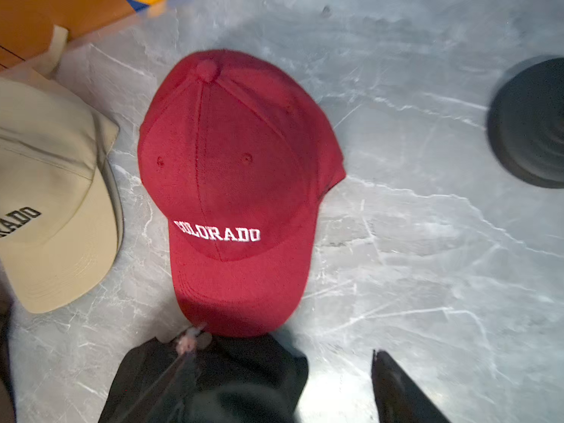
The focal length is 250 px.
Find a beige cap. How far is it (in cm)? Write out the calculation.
Position in the image: (20, 144)
Endpoints: (24, 84), (24, 306)
Size in the image = 306 - 84 = 222 px
Real size ≈ 24.8 cm
Depth = focal length · real size / size in the image = 250 · 24.8 / 222 = 27.9 cm
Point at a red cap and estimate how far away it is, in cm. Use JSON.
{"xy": [239, 153], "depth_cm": 19.1}
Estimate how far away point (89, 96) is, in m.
0.35
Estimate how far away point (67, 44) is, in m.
0.38
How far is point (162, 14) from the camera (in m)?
0.34
